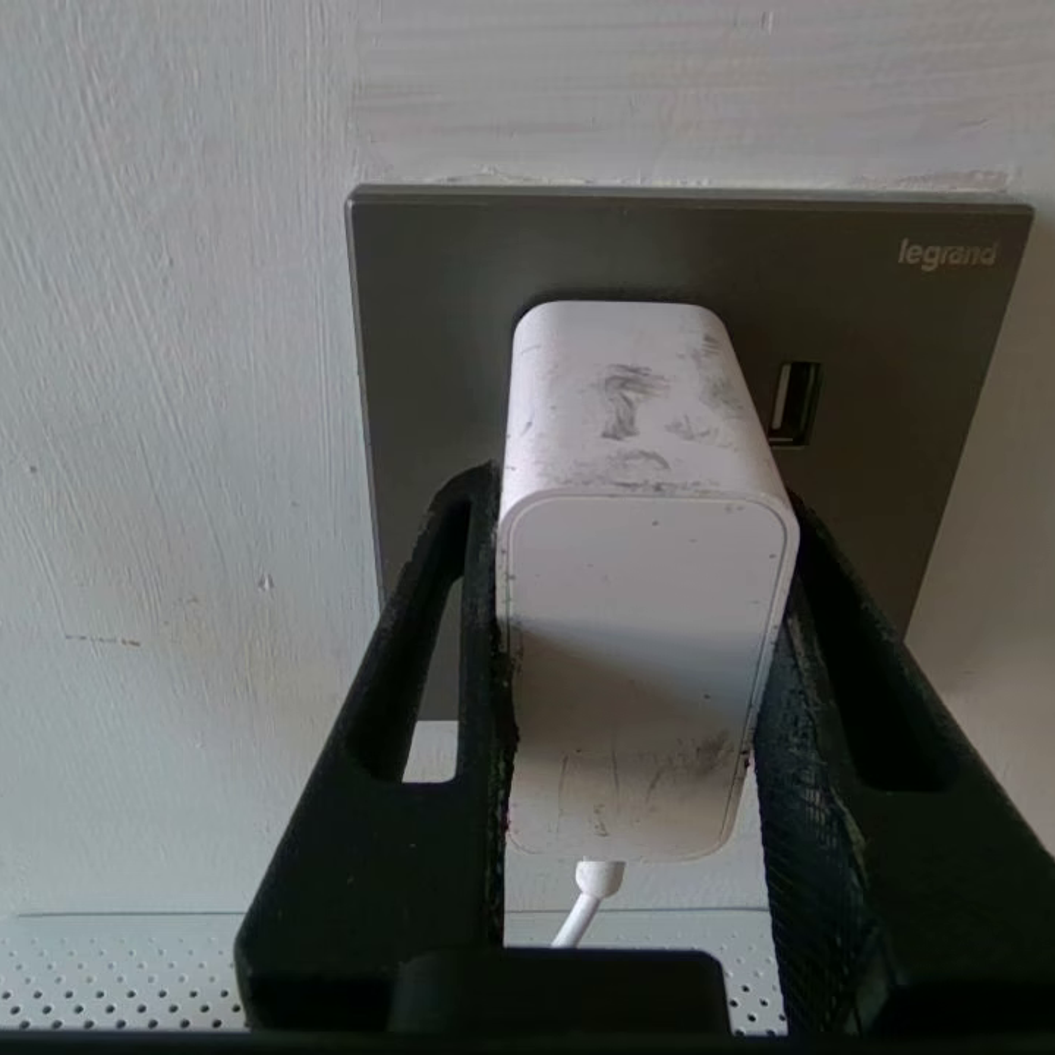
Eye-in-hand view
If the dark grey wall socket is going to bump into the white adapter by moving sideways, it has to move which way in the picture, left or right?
Left.

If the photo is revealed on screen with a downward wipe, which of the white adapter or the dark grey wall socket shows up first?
The dark grey wall socket.

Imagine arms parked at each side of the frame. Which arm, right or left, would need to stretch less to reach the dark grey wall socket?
Right.

